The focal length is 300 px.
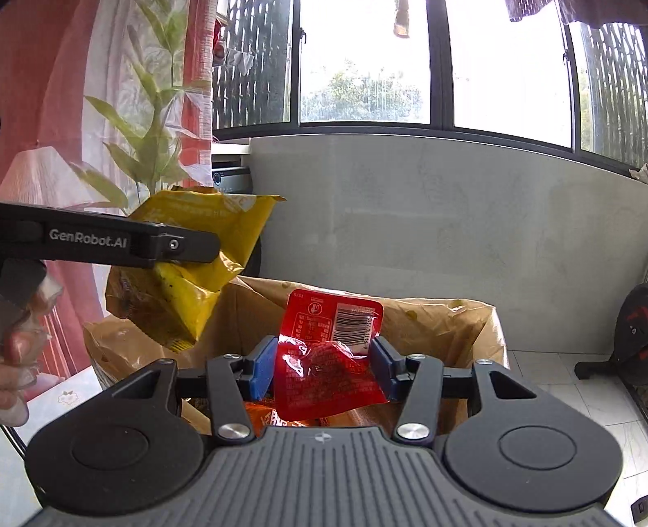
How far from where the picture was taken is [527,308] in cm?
126.3

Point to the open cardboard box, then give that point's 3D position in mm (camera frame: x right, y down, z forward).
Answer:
[448, 326], at (111, 56, 252)

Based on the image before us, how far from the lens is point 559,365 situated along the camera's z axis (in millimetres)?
1143

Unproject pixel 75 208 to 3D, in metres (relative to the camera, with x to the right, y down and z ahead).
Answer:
(-0.473, -0.107, 0.432)

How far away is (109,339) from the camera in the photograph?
0.630 feet

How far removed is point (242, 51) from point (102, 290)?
162.8cm

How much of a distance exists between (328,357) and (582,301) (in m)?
1.685

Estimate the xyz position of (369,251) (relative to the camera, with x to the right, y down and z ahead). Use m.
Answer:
(0.212, -0.055, 1.417)

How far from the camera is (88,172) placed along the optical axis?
44.4 centimetres

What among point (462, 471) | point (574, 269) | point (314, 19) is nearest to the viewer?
point (462, 471)

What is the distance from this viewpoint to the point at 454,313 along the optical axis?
0.829 ft

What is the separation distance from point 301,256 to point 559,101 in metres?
1.599

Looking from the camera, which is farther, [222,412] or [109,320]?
[109,320]

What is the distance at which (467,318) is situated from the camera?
9.67 inches

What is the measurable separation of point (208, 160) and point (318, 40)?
1.070m

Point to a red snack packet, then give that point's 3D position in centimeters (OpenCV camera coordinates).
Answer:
[329, 346], at (0.2, 3.5, 12.5)

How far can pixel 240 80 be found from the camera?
151.9 centimetres

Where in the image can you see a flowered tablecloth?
[71,396]

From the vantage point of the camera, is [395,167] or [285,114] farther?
[285,114]

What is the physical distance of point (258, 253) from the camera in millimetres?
1435
